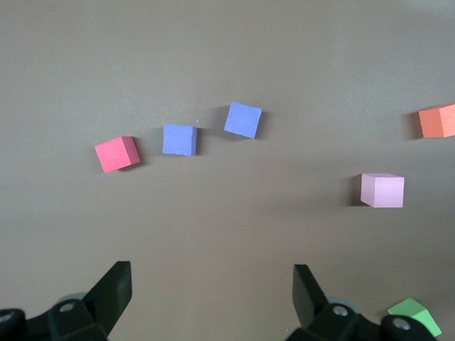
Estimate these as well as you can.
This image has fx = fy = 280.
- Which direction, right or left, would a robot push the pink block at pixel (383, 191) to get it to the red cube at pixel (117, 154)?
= left
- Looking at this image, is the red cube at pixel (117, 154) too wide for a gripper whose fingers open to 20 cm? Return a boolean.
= False
